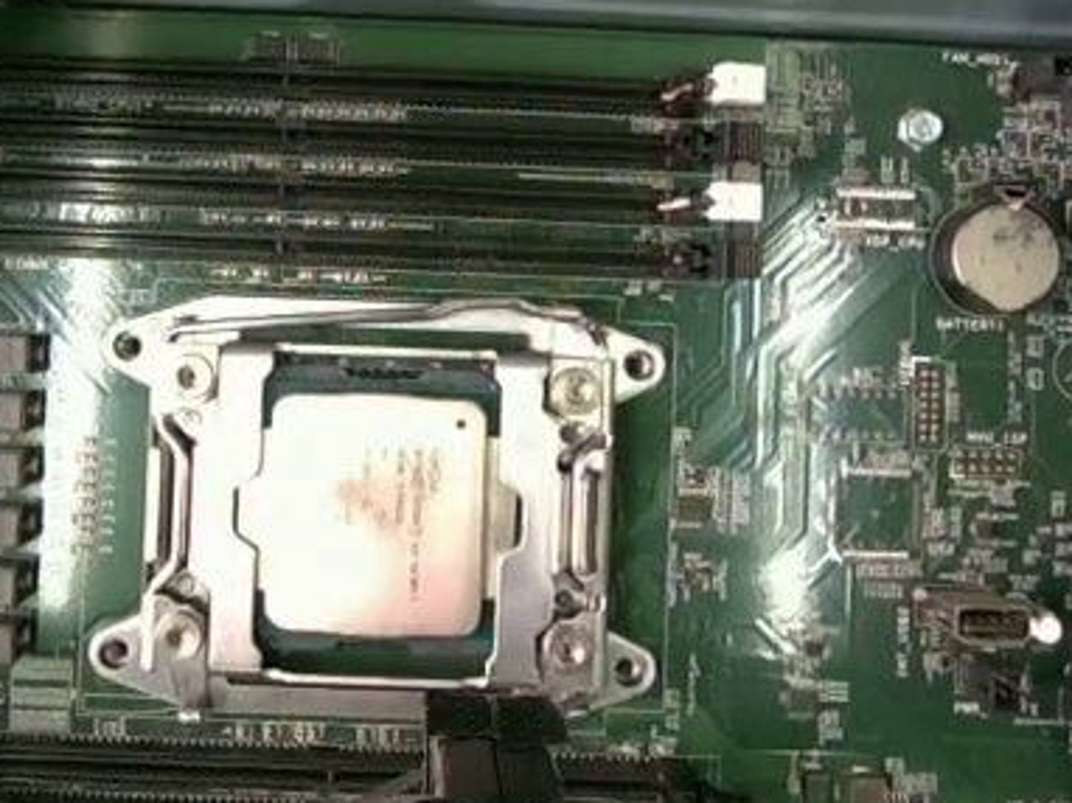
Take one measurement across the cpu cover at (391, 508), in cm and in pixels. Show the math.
Actual size ≈ 8.3 cm
Edge pixels: (147, 504), (610, 513)
Size in the image = √((610 - 147)² + (513 - 504)²) = 463 px
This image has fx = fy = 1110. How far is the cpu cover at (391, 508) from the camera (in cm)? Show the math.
Distance from the camera = focal length · actual size / size in the image = 1110 · 8.3 / 463 = 19.9 cm
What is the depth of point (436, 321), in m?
0.204
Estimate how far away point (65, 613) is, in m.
0.202
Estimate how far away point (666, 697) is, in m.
0.203
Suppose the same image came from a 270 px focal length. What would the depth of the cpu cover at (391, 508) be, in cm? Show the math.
Distance from the camera = focal length · actual size / size in the image = 270 · 8.3 / 463 = 4.8 cm
